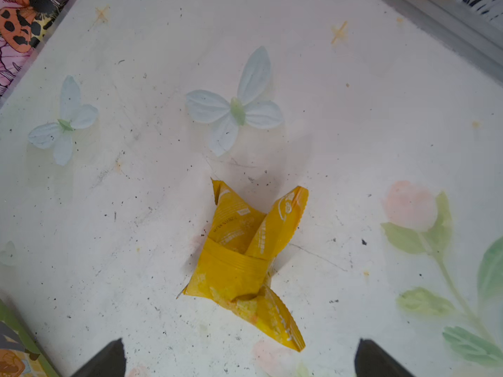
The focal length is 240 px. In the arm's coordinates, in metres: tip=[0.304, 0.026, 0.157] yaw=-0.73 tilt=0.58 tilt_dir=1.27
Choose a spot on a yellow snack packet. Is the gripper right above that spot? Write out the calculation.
Yellow snack packet: pixel (231, 272)
Spot straight below the gripper: (264, 302)
Offset right in the image ≈ -0.021 m
Offset up in the image ≈ 0.020 m
Image right, in the arm's axes = (cos(yaw), sin(yaw)) = (cos(-0.73), sin(-0.73)) = (0.745, -0.667)
Image up, in the arm's axes = (-sin(yaw), cos(yaw)) = (0.667, 0.745)
Move = offset right × image right + offset up × image up = -0.021 × (0.745, -0.667) + 0.020 × (0.667, 0.745) = (-0.002, 0.029) m
New position = tip + move = (0.304, 0.026) + (-0.002, 0.029) = (0.302, 0.055) m
Length of the move = √((-0.002)² + 0.029²) = 0.029 m
Lined up (within 0.02 m)? 0.029 ≥ 0.02, so no
